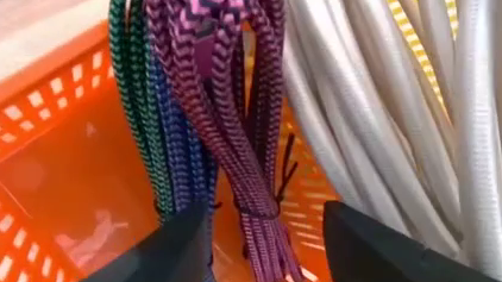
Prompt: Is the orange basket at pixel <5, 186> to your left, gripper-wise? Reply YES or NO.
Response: YES

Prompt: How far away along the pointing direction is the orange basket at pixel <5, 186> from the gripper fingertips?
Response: About 2.7 cm

